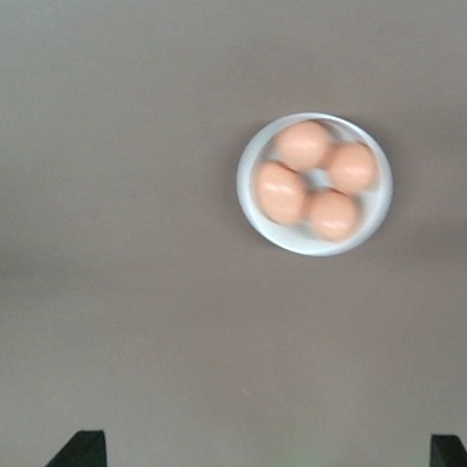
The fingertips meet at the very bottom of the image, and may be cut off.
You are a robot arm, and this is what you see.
Does the extended centerline of the gripper come within 4 cm of the brown egg at (279, 185)? True or false?
Answer: false
After a 40 cm push forward along its pointing axis, is the end effector still shy of the brown egg at (279, 185)? True or false?
Answer: false
